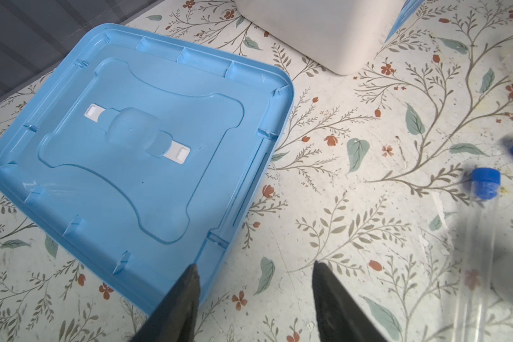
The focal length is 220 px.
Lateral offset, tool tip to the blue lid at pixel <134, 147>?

Left: 0.136 metres.

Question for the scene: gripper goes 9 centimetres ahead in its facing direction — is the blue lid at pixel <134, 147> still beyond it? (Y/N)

Y.

